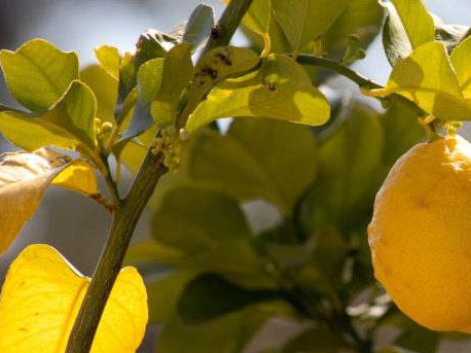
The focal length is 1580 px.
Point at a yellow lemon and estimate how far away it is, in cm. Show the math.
Pixel: (450, 238)
Endpoints: (438, 138), (463, 330)
Span in pixels = √((463 − 438)² + (330 − 138)²) = 194 px
True span ≈ 8.0 cm
Depth = focal length × true span ÷ span in pixels = 1580 × 8.0 ÷ 194 = 65.2 cm
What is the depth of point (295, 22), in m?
0.593
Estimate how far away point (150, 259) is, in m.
0.987
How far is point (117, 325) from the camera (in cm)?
60.7
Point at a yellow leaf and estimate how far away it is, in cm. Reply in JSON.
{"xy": [50, 324], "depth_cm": 60.2}
